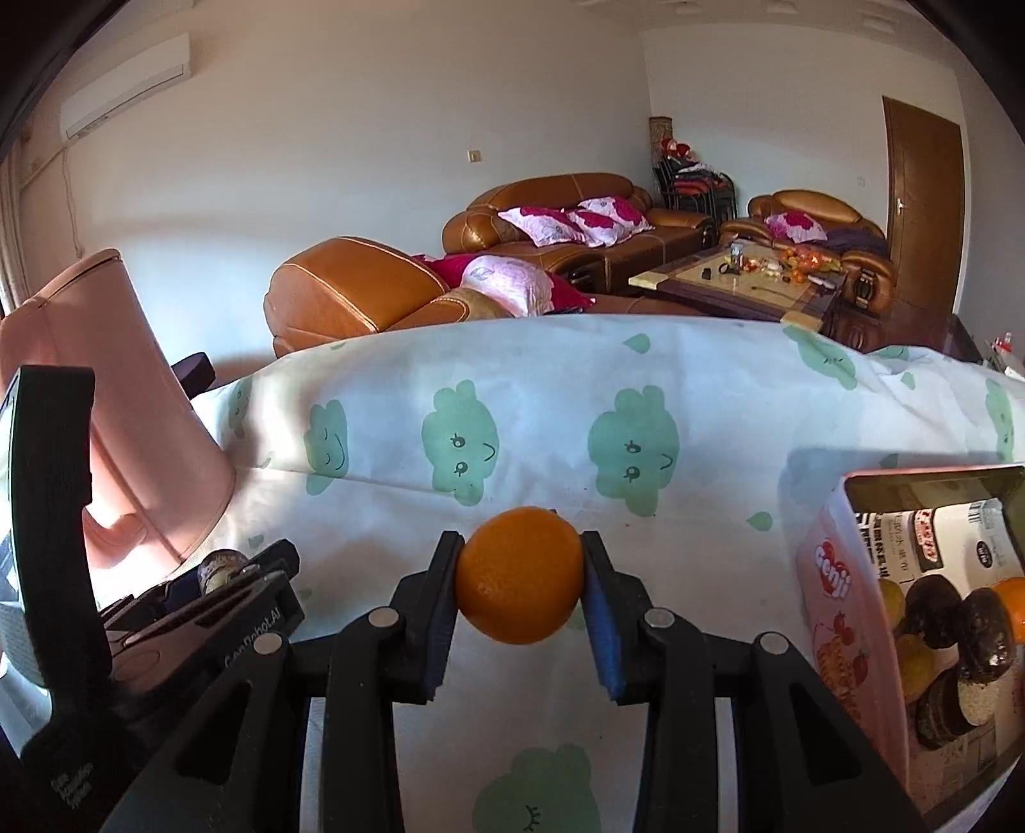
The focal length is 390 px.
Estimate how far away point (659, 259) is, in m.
2.273
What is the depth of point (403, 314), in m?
0.952
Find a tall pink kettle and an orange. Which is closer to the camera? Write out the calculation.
Tall pink kettle: at (186, 487), depth ≈ 19.7 cm
Orange: at (521, 565), depth ≈ 9.6 cm
Depths: 9.6 < 19.7
Answer: orange
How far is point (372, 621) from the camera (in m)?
0.074
